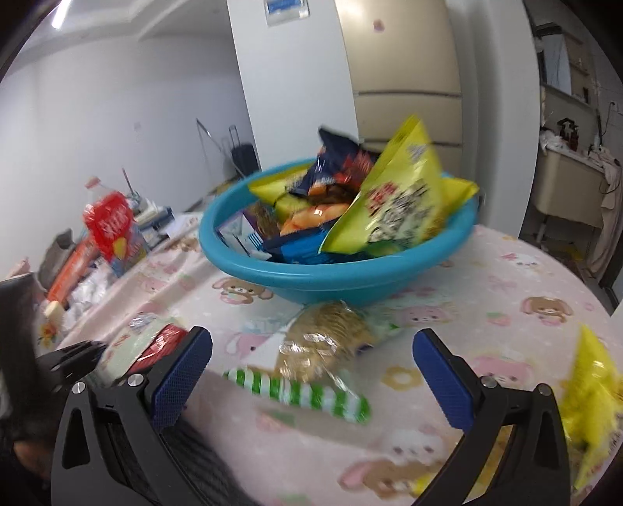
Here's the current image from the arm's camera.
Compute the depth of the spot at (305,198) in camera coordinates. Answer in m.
Approximately 0.322 m
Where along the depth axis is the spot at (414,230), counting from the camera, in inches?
Approximately 7.2 in
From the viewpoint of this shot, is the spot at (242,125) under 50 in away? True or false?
False
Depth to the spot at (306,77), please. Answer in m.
Approximately 1.297 m
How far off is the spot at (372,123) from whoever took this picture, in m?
Approximately 0.965 m
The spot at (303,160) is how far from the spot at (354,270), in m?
Approximately 0.327 m
